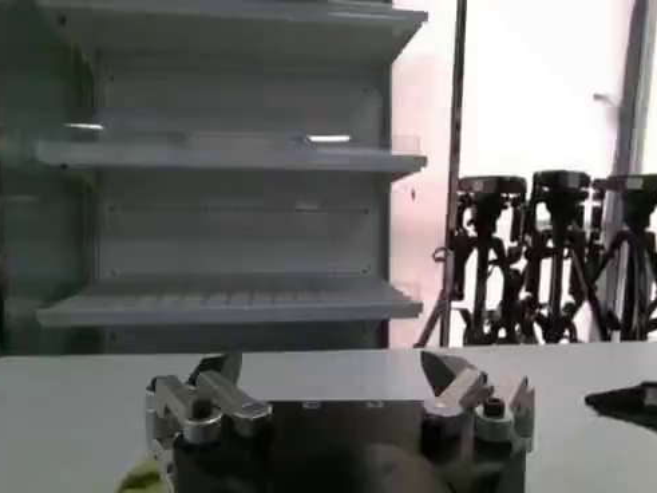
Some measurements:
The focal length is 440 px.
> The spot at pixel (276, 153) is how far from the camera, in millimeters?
1003mm.
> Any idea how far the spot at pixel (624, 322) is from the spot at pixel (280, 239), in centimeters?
112.5cm.
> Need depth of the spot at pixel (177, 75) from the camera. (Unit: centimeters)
132.5cm.
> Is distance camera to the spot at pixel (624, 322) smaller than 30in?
Nope.
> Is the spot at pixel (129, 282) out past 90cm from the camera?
Yep.
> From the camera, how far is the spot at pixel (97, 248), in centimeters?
128.0cm.
